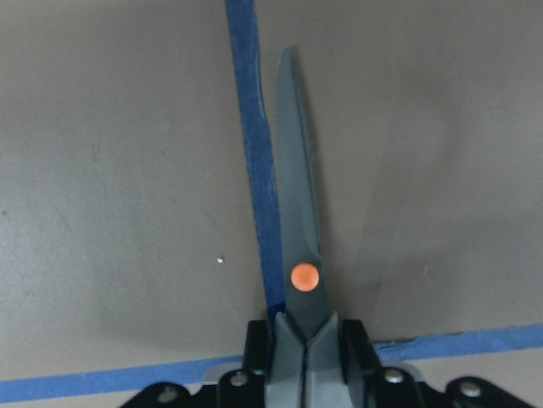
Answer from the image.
- the spot at x=503, y=111 range from camera: 14.2 cm
- distance from camera to the spot at x=56, y=235: 15.1 cm
- the spot at x=360, y=335 depth: 14.2 cm
